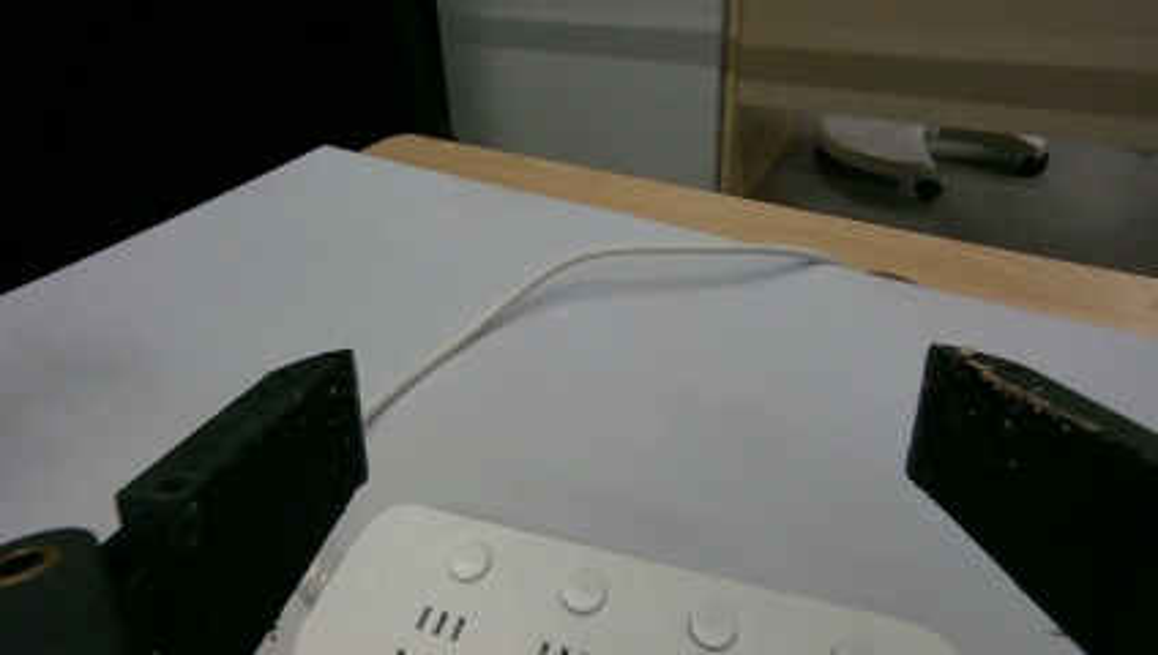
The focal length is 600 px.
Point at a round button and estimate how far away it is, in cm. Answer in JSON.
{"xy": [714, 626], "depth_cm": 18.2}
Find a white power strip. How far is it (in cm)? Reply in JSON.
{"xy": [452, 582], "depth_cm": 20.1}
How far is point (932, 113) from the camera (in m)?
1.25
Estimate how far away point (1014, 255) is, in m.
0.40
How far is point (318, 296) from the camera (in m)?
0.40
